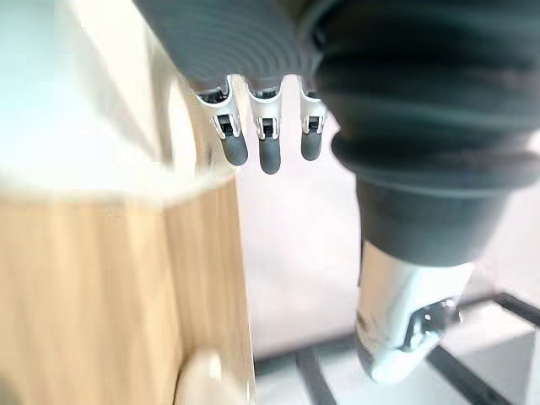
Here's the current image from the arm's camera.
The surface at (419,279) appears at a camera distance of 66 mm.
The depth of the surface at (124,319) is 134 mm.
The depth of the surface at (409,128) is 50 mm.
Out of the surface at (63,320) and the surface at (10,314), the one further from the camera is the surface at (63,320).
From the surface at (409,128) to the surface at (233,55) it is 51 mm.
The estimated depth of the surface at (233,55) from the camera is 70 mm.
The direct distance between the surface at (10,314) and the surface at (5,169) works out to 56 mm.
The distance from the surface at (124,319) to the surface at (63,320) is 53 mm.
